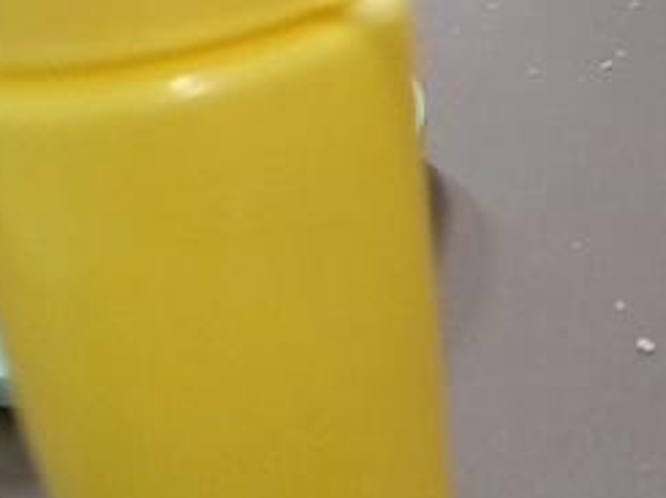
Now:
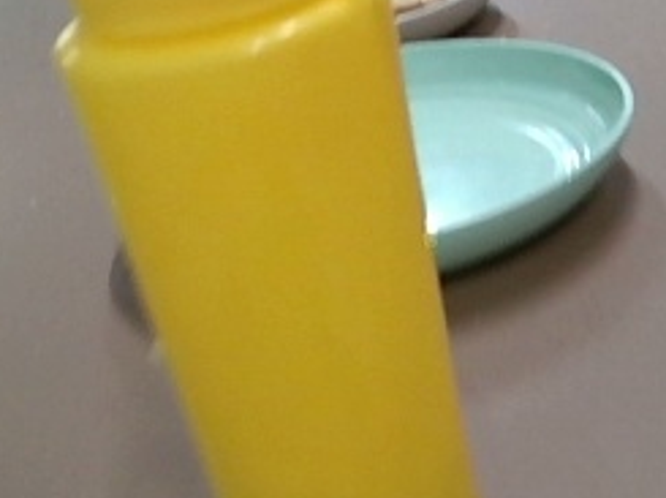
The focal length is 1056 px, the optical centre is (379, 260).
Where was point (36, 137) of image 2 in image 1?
out of view
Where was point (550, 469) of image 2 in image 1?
out of view
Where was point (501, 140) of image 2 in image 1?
hidden
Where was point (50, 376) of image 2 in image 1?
out of view
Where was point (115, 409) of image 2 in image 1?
out of view
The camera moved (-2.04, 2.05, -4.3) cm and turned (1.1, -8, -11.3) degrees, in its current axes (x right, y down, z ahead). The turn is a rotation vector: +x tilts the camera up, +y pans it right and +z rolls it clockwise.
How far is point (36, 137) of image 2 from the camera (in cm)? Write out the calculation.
Same point in image 1: out of view, so can't triangulate
Depth by eye ≈ 55.6 cm
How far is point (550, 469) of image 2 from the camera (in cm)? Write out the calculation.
Same point in image 1: out of view, so can't triangulate
Depth by eye ≈ 25.2 cm
